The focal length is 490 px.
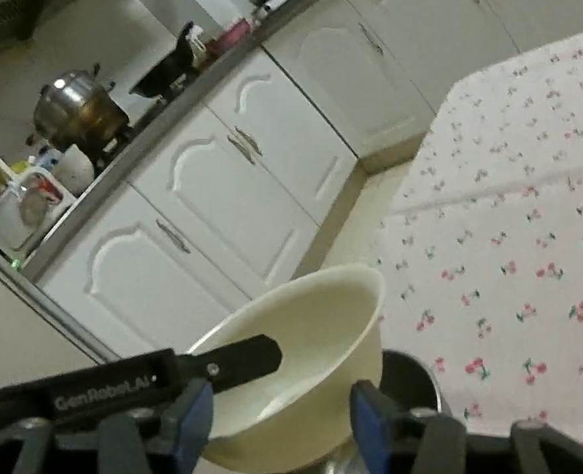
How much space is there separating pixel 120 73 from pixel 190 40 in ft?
0.988

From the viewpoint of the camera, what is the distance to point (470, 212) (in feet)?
1.090

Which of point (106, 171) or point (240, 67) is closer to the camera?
point (106, 171)

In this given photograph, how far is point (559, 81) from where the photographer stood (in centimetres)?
37.4

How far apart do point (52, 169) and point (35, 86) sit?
619 mm

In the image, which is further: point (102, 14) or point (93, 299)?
point (102, 14)

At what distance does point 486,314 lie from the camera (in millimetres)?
250

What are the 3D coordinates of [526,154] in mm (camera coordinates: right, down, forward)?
(175, -64, 333)

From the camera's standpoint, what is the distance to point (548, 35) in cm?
113.4

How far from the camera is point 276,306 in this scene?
7.84 inches

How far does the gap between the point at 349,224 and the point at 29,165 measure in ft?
3.312

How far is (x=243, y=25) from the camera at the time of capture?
5.581 feet

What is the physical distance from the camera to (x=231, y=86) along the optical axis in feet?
4.843

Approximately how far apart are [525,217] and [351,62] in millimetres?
1335

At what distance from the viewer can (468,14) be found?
1212 mm

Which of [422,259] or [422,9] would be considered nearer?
[422,259]

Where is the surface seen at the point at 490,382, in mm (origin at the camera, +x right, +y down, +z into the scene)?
(95, 68, 213)

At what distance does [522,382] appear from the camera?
20.0 centimetres

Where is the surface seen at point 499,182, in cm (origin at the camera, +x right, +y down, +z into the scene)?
(15.0, -4.2, 33.3)

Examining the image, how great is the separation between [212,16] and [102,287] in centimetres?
122.4

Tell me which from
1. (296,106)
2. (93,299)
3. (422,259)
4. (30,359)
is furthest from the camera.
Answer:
(296,106)

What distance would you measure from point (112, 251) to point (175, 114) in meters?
0.442

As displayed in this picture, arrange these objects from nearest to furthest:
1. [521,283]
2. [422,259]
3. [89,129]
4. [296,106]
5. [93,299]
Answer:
[521,283]
[422,259]
[93,299]
[89,129]
[296,106]
